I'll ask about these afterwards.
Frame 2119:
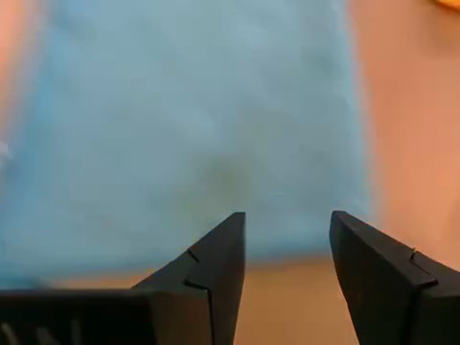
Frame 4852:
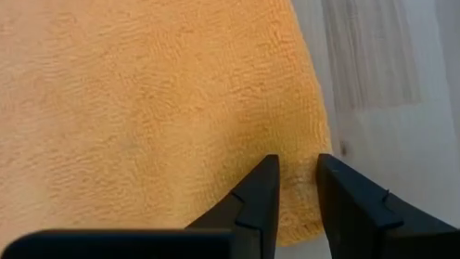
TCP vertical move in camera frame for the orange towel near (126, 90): up
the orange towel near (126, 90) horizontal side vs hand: left
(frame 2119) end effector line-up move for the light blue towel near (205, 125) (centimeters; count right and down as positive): (-3.7, -2.4)
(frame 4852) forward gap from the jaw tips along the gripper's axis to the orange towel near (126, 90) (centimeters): 1.3
